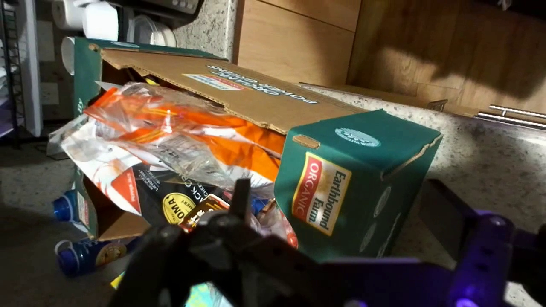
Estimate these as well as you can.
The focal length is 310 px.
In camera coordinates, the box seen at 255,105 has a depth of 0.40 meters.
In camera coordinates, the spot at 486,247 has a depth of 0.09 meters.
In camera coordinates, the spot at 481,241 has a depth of 0.10 meters.
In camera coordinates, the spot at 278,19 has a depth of 0.91 meters.
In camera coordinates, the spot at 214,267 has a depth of 0.12 meters.
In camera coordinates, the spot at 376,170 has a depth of 0.28 meters.
